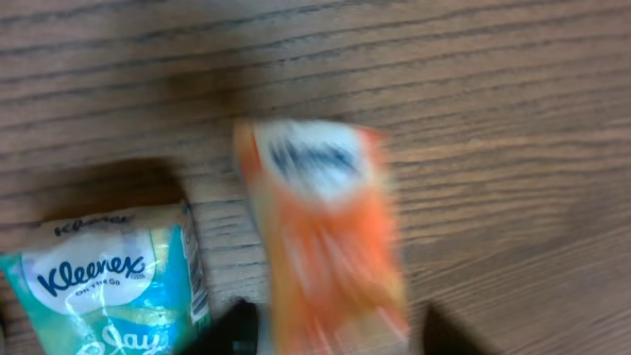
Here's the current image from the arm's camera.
[request] How far does the small teal pack at x=104, y=272 lie from the point of view of this shot (centimetres)? Digits only.
[reply] 11.1
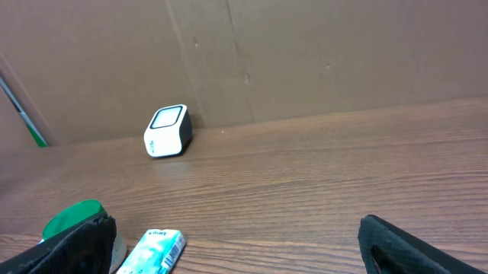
[request] How far does the small teal pack at x=155, y=254 lie from the point of view of this shot (centimetres)? Digits only.
[reply] 29.5
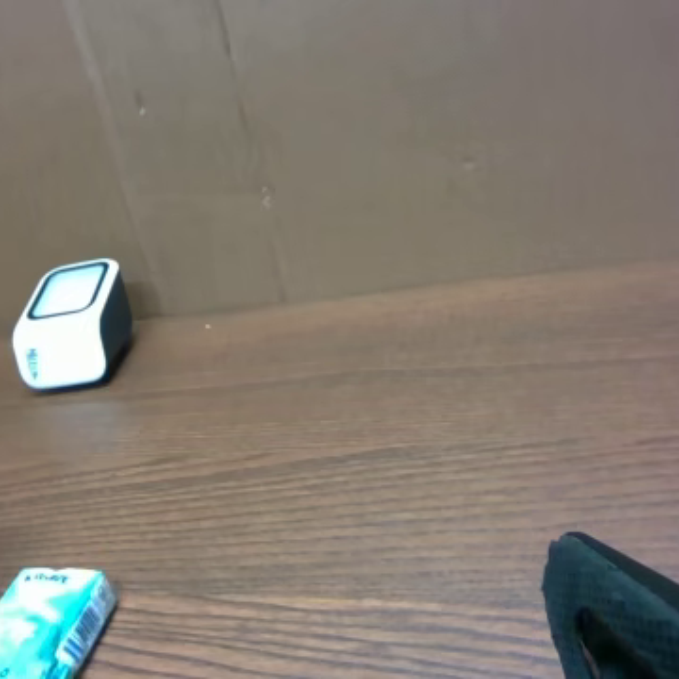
[request] How far does the small teal pack at x=40, y=630 lie from the point of view of this shot (centimetres)? Digits only.
[reply] 29.5
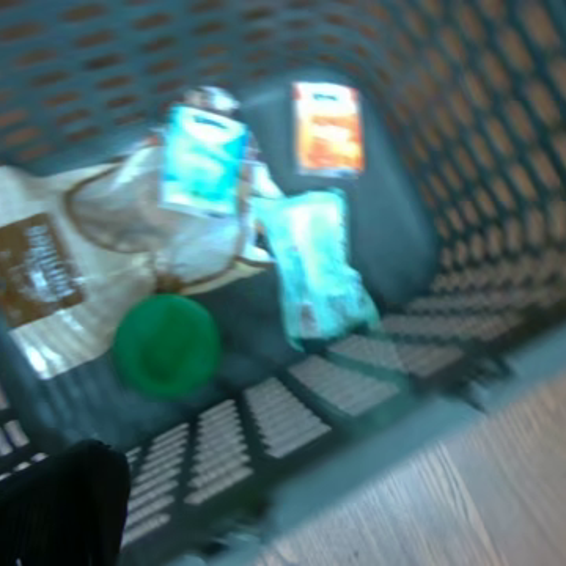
[request] How far does the teal packet at x=206, y=135 lie from the point of view of this shot (centimetres)? Digits only.
[reply] 36.7
